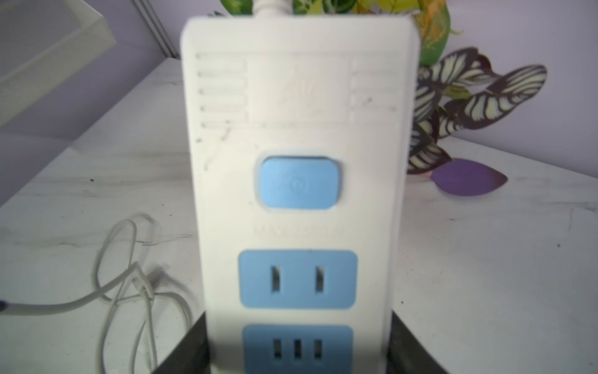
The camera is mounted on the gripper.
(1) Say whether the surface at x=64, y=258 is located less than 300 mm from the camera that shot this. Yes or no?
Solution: No
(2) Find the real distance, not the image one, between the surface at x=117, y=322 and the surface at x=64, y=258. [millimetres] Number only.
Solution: 177
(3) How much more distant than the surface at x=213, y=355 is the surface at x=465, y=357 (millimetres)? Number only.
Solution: 200
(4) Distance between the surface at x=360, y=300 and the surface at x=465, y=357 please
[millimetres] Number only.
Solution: 334
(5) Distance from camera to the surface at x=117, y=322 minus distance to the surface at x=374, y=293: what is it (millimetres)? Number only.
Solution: 267
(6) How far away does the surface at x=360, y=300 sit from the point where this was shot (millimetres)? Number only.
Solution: 63
